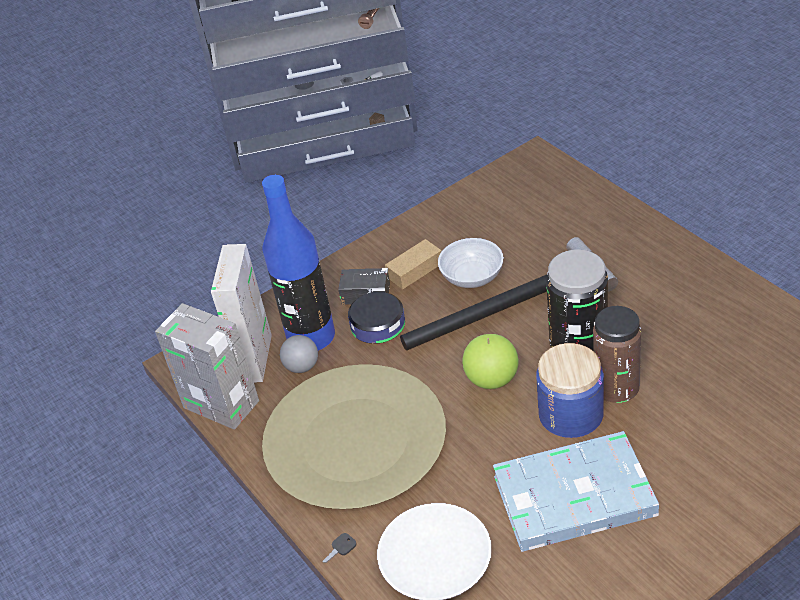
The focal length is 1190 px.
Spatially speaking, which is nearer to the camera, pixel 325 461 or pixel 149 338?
pixel 325 461

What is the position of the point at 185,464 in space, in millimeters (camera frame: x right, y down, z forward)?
(-466, 358, 2585)

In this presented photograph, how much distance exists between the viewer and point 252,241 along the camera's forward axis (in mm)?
3101

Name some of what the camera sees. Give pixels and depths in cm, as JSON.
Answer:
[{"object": "jar", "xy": [575, 296], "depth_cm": 163.2}, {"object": "ball", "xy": [298, 354], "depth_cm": 173.8}]

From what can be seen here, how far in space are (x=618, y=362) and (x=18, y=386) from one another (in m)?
1.716

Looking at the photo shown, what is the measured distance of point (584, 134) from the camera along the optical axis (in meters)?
3.258

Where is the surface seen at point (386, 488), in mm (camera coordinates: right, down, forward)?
(-18, 252, 1587)

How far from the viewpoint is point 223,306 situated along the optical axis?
1.665 meters

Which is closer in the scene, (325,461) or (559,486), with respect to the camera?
(559,486)

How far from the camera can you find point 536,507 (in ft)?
4.993

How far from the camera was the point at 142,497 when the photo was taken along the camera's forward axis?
253.4 cm

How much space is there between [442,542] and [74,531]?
122.6 cm

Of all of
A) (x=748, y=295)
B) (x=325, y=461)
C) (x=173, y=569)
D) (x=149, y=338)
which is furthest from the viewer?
(x=149, y=338)

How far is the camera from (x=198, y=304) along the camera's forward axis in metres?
2.951

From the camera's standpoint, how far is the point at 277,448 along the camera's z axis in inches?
65.31

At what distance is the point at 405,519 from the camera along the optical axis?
1.529m

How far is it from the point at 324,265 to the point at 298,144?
1322 mm

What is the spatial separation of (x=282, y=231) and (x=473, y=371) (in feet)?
1.089
